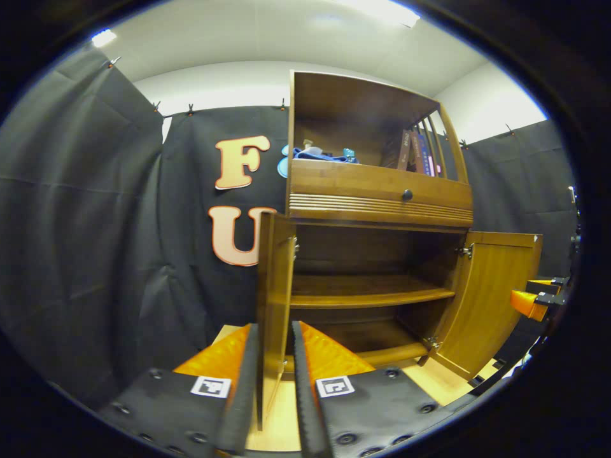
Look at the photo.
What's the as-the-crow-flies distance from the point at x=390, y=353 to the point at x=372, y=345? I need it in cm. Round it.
9 centimetres

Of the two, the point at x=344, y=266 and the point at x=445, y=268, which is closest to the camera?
The point at x=445, y=268

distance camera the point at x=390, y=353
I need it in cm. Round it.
55 centimetres

